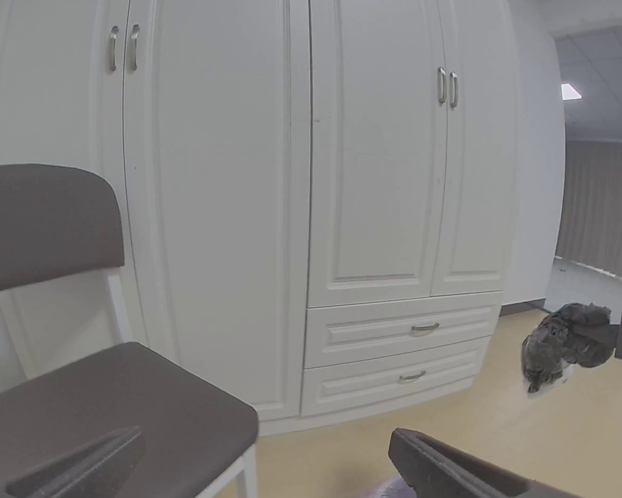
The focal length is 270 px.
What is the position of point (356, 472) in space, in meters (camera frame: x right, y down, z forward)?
(0.155, 0.616, 0.609)

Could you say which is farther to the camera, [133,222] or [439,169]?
[439,169]

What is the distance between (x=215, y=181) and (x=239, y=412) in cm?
44.6

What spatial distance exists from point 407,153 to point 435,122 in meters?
0.136

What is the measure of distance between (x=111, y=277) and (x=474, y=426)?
1209 millimetres

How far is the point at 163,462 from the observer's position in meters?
0.206

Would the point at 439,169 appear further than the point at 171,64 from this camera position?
Yes

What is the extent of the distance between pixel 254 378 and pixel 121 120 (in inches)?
27.32

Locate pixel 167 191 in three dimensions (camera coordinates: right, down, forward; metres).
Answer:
(-0.291, -0.129, 0.516)

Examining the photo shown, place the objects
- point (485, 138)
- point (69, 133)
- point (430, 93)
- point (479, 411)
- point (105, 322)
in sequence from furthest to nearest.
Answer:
point (479, 411)
point (485, 138)
point (430, 93)
point (105, 322)
point (69, 133)

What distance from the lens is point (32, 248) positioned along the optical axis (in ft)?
1.004

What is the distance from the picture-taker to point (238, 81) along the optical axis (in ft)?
1.734

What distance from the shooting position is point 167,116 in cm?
49.1

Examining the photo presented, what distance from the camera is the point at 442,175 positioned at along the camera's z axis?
0.741m

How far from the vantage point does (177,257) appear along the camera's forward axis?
21.40 inches

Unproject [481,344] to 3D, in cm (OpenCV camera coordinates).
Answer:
(68.2, 34.1, 94.9)

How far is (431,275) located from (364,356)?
12.26 inches

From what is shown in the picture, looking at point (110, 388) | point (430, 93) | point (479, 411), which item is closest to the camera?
point (110, 388)

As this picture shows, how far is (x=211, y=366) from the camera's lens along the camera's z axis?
0.611m

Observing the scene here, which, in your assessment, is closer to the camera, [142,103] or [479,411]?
[142,103]

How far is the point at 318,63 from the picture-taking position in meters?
0.577

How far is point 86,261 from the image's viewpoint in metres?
0.396

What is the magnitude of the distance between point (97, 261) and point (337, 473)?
0.805 m
